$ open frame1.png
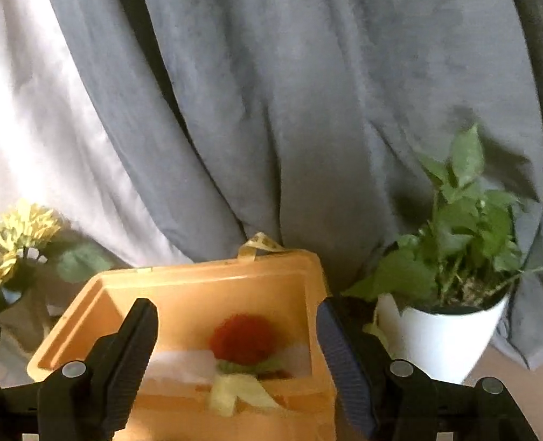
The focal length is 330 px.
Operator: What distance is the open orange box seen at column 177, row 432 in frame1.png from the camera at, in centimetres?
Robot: Measured from the camera, the open orange box seen at column 177, row 432 in frame1.png is 26.4cm away.
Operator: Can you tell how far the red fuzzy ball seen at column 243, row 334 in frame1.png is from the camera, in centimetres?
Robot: From the lens, the red fuzzy ball seen at column 243, row 334 in frame1.png is about 36.6cm away.
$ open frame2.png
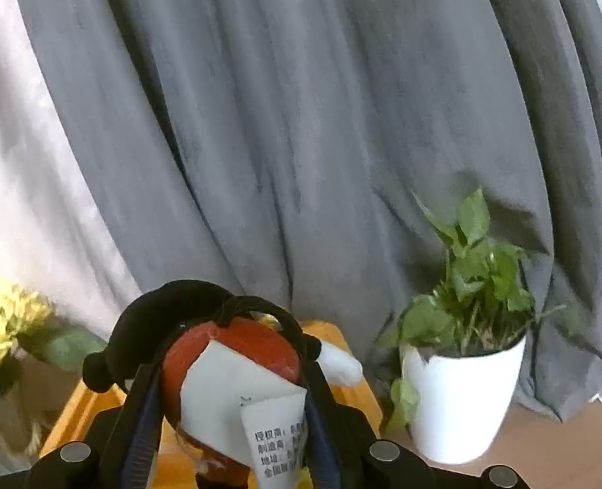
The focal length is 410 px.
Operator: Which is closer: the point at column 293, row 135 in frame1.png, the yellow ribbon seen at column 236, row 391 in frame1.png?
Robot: When the point at column 293, row 135 in frame1.png and the yellow ribbon seen at column 236, row 391 in frame1.png are compared by distance to the camera, the closer is the yellow ribbon seen at column 236, row 391 in frame1.png.
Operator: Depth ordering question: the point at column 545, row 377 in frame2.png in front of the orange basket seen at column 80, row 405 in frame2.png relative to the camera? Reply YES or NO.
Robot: NO.
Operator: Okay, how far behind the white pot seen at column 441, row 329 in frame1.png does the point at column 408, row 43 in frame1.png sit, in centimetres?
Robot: The point at column 408, row 43 in frame1.png is farther from the camera than the white pot seen at column 441, row 329 in frame1.png by 4.1cm.
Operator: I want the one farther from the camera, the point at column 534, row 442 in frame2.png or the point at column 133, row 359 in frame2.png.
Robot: Ranking the point at column 534, row 442 in frame2.png and the point at column 133, row 359 in frame2.png by depth, the farther comes out as the point at column 534, row 442 in frame2.png.
